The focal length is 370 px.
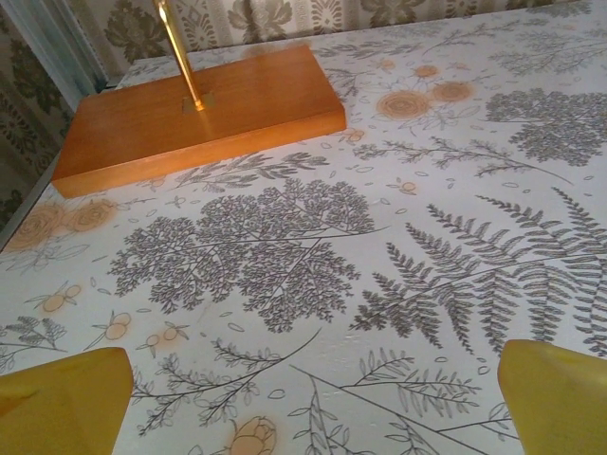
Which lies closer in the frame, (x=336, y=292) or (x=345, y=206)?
(x=336, y=292)

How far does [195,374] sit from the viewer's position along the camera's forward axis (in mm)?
167

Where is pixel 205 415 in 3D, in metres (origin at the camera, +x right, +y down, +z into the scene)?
(-0.043, 0.079, 0.155)

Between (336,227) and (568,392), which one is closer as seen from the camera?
(568,392)

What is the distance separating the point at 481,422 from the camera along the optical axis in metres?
0.140

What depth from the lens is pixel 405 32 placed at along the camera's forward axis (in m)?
0.372

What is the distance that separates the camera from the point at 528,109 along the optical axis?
26.3 cm

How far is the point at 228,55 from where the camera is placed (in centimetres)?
39.3

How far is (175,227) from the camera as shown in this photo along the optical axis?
0.231m

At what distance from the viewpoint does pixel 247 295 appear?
191 mm

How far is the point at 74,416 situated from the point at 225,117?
239 mm

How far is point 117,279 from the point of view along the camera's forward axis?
21.0 centimetres

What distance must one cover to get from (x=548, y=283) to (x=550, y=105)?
15.7 centimetres

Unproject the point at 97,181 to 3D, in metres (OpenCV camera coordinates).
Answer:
(-0.148, -0.033, 0.259)

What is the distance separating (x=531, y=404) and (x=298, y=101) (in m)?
0.246

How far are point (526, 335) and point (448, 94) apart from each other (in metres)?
0.200

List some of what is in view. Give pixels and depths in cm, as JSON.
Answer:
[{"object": "wooden block", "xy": [188, 113], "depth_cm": 28.9}]

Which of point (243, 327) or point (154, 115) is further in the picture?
point (154, 115)
